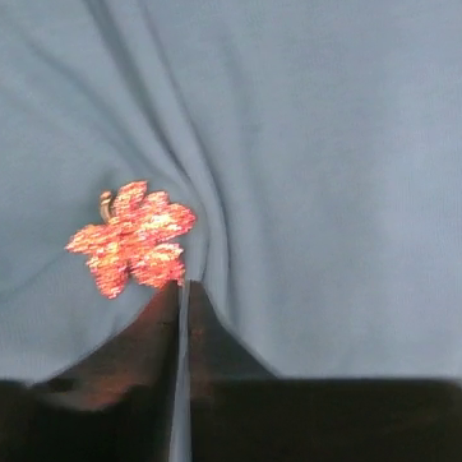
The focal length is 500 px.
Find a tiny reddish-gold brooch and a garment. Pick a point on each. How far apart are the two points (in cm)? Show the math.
Tiny reddish-gold brooch: at (129, 245), depth ~ 18.4 cm
Garment: at (364, 98), depth ~ 19.2 cm
Offset across the image ~ 10.5 cm
Depth offset = 19.2 - 18.4 = 0.8 cm
Total distance = sqrt(offset across the image**2 + depth offset**2) = sqrt(10.5**2 + 0.8**2) = 10.5 cm
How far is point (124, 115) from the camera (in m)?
0.17
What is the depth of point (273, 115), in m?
0.19
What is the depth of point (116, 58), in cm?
16.9
